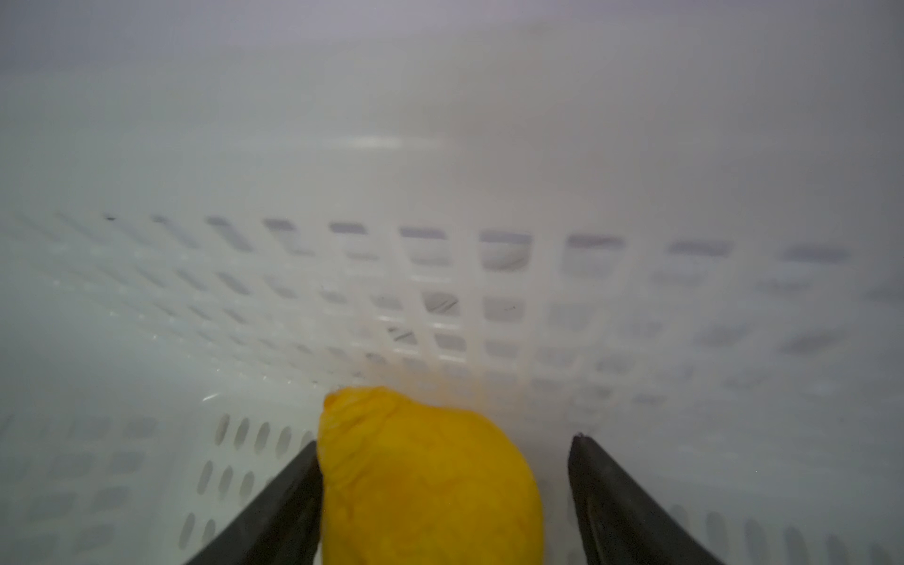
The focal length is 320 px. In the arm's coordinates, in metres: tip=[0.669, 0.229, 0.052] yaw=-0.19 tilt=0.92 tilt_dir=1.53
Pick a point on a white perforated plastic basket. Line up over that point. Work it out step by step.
White perforated plastic basket: at (237, 205)
Spot straight below the gripper: (443, 454)
Gap right in the image ~ -0.018 m
Gap up in the image ~ 0.034 m
Image right, in the arm's axes = (cos(yaw), sin(yaw)) = (cos(-0.19), sin(-0.19)) = (0.982, -0.189)
Image up, in the arm's axes = (-sin(yaw), cos(yaw)) = (0.189, 0.982)
Move = gap right * image right + gap up * image up = -0.018 * (0.982, -0.189) + 0.034 * (0.189, 0.982) = (-0.011, 0.037) m
Goal = tip + move = (0.669, 0.229) + (-0.011, 0.037) = (0.658, 0.266) m
Distance to move = sqrt((-0.011)**2 + 0.037**2) = 0.039 m
Lined up already (within 0.02 m)? 0.039 >= 0.02, so no
